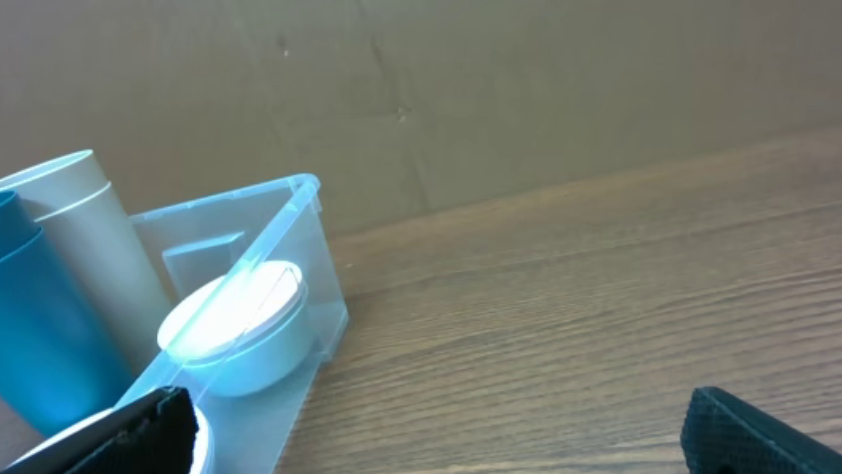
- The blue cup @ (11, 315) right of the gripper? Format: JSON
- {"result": false}
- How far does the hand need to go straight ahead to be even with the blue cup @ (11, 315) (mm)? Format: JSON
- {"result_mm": 218}
